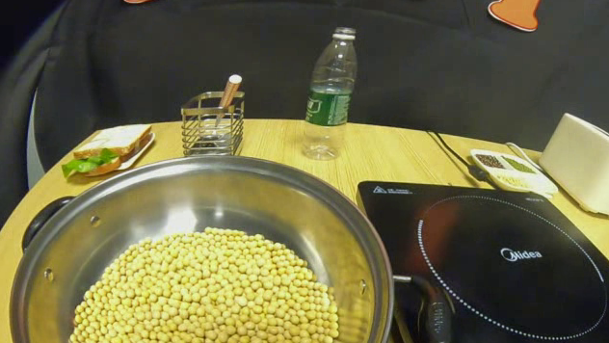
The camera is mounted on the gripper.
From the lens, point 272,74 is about 69.4 centimetres away.
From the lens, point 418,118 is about 73.1 centimetres away.
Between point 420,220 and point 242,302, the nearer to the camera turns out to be point 242,302.
